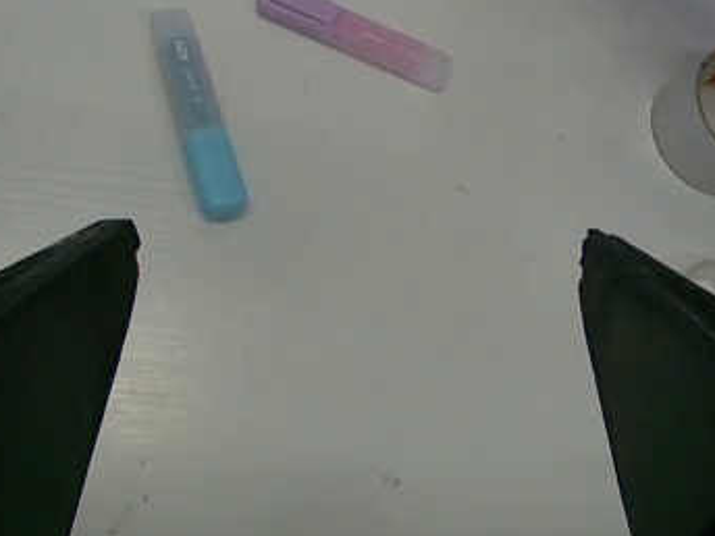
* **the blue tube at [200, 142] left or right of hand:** left
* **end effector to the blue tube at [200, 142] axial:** 18.4 cm
